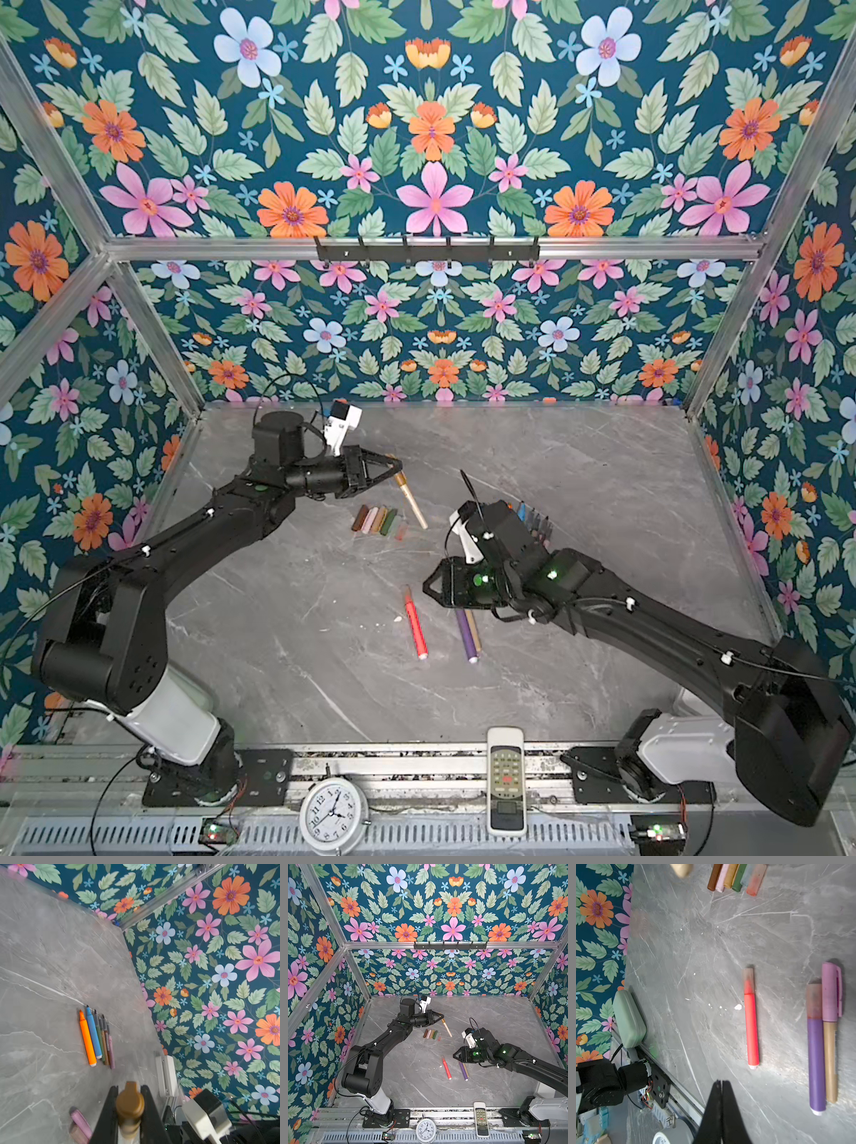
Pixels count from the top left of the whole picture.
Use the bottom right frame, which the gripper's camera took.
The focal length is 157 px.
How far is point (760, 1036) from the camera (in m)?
0.225
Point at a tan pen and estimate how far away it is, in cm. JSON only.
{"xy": [830, 1058], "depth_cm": 16.5}
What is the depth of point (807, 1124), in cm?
18.7
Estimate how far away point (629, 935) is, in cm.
52.5
